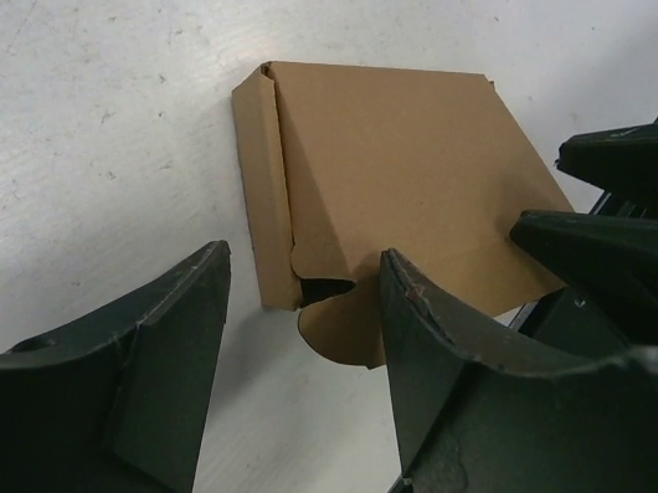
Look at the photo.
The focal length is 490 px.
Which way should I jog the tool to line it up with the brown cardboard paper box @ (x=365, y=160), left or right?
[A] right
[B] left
A
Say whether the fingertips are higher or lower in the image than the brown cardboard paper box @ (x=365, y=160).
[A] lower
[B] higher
A
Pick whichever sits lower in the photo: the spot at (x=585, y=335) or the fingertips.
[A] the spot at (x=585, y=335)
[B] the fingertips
A
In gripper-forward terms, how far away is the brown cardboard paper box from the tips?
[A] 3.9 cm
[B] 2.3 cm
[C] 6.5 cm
A
